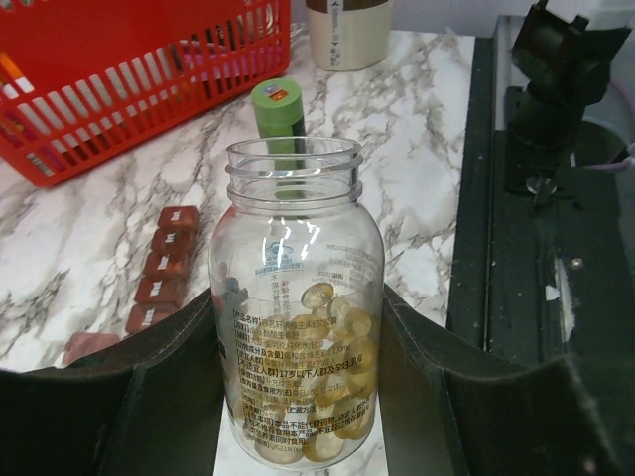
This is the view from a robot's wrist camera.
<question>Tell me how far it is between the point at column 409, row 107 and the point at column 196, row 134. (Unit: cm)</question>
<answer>approximately 28.8 cm</answer>
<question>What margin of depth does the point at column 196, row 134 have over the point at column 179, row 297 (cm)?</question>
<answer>approximately 16.2 cm</answer>
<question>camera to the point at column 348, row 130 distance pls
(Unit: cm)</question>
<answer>approximately 50.4 cm</answer>
